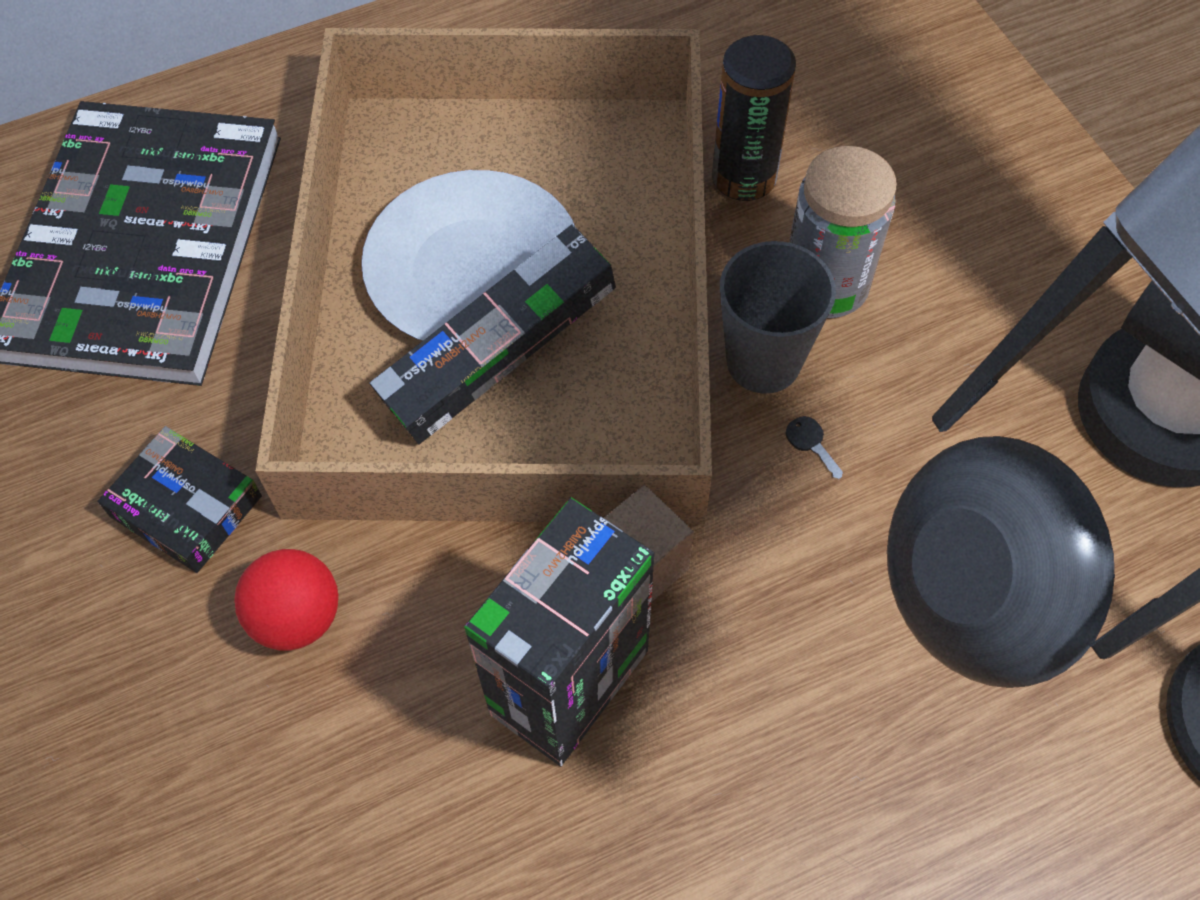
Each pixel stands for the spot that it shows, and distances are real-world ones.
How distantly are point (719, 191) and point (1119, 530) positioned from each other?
15.92 inches

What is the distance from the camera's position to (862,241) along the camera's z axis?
2.980 ft

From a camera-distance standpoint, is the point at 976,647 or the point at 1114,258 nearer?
the point at 1114,258

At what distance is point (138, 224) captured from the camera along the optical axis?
1018mm

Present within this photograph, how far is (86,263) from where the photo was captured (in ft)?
3.28

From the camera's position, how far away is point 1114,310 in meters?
1.00

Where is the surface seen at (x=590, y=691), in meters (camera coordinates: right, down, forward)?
(-0.006, 0.146, 0.784)

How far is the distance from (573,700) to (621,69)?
0.56 metres

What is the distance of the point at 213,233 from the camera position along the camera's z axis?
1.01 meters

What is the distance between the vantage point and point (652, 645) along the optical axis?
0.87 m

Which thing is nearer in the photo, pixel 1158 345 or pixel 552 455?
pixel 1158 345

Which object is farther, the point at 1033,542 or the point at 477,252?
the point at 477,252

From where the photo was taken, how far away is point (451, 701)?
0.86 m

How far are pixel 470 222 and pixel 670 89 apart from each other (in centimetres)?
20.9

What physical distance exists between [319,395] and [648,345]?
24.9 cm

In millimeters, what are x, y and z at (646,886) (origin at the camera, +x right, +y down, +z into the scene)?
(29, 269, 801)

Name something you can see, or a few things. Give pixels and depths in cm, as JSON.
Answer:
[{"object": "jar", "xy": [846, 218], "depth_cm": 88.9}]

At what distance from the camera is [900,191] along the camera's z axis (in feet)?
3.46
